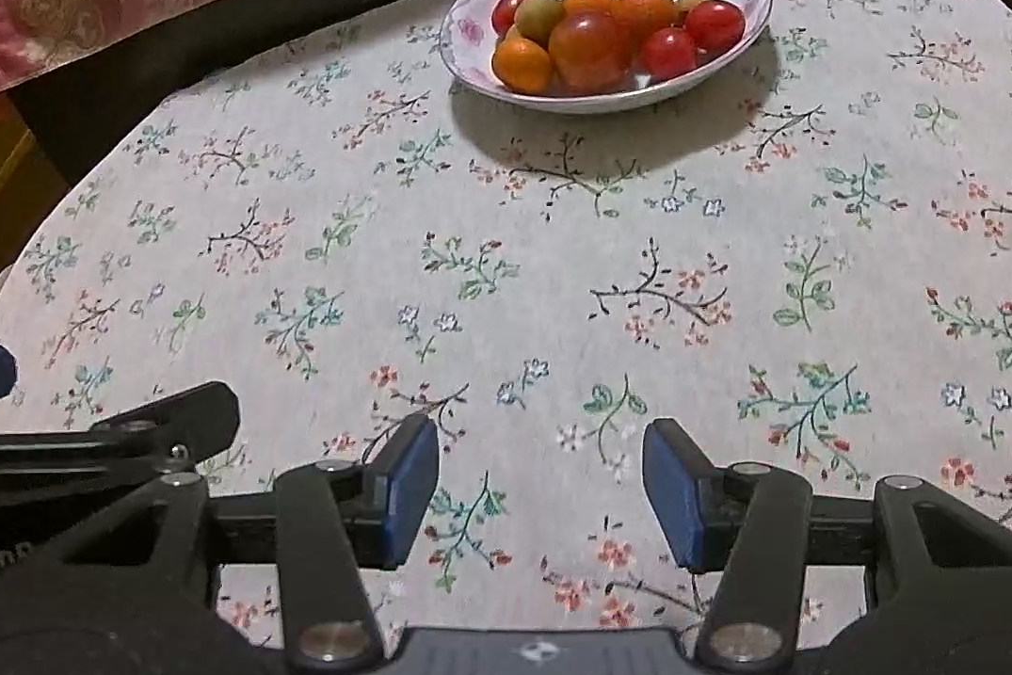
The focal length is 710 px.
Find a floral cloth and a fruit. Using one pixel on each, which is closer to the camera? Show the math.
Floral cloth: pixel (890, 248), depth: about 25.9 cm
Fruit: pixel (519, 60), depth: about 33.5 cm
Comparison: 25.9 < 33.5
Closer to the camera: floral cloth
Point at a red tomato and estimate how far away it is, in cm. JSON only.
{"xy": [670, 52], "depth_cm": 32.3}
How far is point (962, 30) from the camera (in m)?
0.33
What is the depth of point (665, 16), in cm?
33.7
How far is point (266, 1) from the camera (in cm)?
46.1
